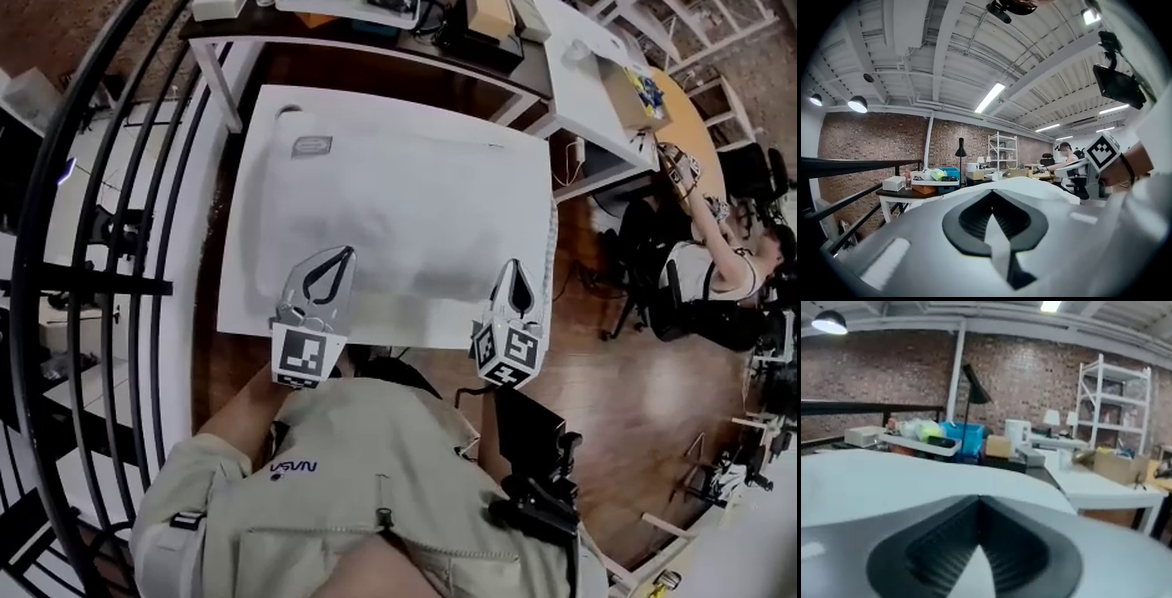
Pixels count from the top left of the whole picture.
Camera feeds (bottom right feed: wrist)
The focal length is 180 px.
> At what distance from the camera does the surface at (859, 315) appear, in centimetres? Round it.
264 centimetres
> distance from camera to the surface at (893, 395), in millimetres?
2972 millimetres
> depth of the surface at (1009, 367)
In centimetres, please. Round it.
273 centimetres
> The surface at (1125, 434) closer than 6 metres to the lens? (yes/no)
Yes
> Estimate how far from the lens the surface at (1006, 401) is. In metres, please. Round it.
2.86 metres
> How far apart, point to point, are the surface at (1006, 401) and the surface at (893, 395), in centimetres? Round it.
213 centimetres
